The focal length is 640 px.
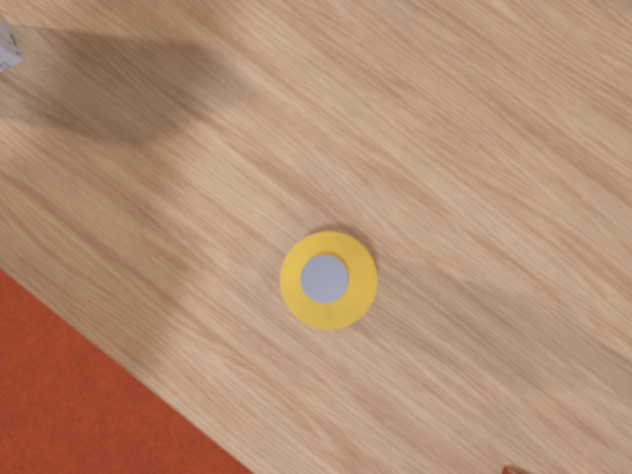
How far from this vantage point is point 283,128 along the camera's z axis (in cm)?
57.2

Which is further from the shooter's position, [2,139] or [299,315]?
[2,139]

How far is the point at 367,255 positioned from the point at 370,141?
0.513ft

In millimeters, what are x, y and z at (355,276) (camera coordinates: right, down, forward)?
(26, 26, 422)

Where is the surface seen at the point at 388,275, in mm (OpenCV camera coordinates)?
(63, 33, 554)

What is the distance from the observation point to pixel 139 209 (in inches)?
22.64

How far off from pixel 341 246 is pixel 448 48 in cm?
24.3

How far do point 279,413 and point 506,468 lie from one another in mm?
195

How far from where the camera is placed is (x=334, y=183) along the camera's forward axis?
56.4 centimetres

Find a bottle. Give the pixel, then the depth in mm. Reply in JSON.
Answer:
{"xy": [328, 280], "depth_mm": 397}

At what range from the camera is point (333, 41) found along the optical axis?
0.575 meters

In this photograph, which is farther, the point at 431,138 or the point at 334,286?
the point at 431,138

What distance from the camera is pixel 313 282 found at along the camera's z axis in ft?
1.304

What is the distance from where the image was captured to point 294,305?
438mm

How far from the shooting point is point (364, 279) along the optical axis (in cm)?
43.1

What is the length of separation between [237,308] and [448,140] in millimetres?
237

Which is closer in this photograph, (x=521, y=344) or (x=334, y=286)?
(x=334, y=286)

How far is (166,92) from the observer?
0.582 m
